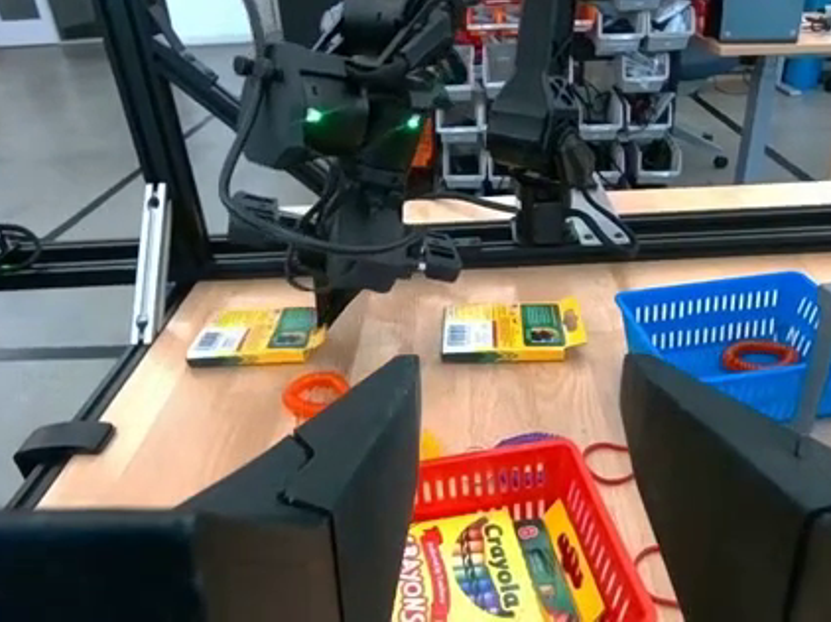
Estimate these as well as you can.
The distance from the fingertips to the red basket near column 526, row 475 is 26.5 centimetres.
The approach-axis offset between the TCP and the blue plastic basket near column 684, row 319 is 35.7 centimetres.
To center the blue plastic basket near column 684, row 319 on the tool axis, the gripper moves 16.6 centimetres to the right and 15.6 centimetres down.
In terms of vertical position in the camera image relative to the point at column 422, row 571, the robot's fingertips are further up.
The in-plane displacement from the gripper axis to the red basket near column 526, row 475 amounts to 2.7 centimetres to the right and 17.6 centimetres down.
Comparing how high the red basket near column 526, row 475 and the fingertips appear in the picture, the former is lower.
